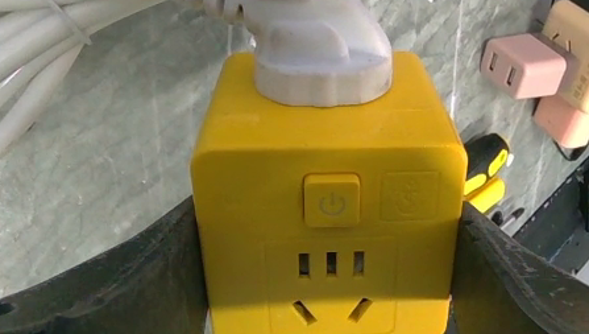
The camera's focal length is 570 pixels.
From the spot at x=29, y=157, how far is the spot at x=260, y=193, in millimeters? Around 126 mm, point to point.
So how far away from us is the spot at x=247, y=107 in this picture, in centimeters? Somewhere near 13.2 cm.
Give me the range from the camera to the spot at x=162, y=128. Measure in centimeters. It's about 24.0 cm away.
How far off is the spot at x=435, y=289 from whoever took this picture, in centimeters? Approximately 13.1 cm.
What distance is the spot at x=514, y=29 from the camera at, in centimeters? It's 37.0 cm away.
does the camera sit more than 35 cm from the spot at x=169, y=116 Nope.
